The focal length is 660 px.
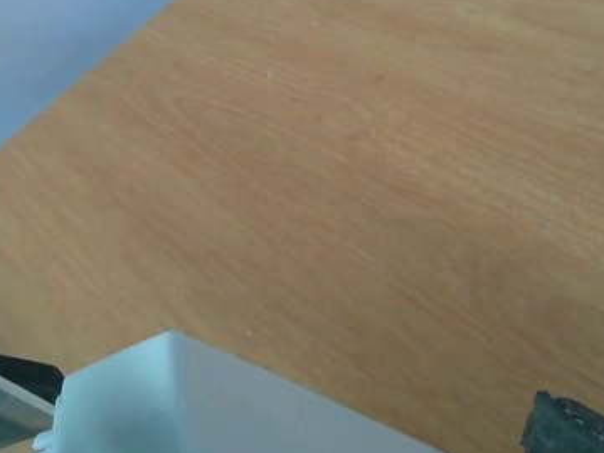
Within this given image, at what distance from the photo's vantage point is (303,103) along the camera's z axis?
46.5 cm

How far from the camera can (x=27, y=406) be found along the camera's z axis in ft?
0.47

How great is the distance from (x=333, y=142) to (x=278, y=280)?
0.347 ft

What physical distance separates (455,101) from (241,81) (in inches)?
6.78

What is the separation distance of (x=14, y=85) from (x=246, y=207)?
1.186 ft

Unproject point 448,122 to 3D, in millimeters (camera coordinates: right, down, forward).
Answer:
(86, -63, 407)

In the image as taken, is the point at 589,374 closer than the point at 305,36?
Yes

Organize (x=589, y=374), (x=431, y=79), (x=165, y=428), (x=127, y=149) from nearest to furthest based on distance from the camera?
(x=165, y=428) < (x=589, y=374) < (x=431, y=79) < (x=127, y=149)

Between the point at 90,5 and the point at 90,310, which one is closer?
the point at 90,310

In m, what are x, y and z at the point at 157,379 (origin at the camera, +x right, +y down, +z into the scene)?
(-0.027, 0.028, 0.122)

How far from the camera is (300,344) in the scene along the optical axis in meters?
0.34

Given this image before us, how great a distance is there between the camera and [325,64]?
484 millimetres

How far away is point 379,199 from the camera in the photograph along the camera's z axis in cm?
38.7

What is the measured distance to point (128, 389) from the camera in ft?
0.40

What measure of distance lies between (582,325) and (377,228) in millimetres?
115

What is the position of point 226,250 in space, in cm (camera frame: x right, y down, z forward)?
(-4.7, 1.4, 40.4)

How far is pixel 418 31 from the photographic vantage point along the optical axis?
1.539 feet

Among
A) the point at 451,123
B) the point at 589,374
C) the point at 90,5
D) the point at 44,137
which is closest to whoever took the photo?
the point at 589,374

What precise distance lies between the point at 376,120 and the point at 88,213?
0.22m

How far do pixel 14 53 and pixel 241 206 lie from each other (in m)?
0.36

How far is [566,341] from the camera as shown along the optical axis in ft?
0.99

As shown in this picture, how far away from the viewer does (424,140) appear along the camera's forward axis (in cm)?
40.3

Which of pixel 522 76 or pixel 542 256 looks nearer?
pixel 542 256
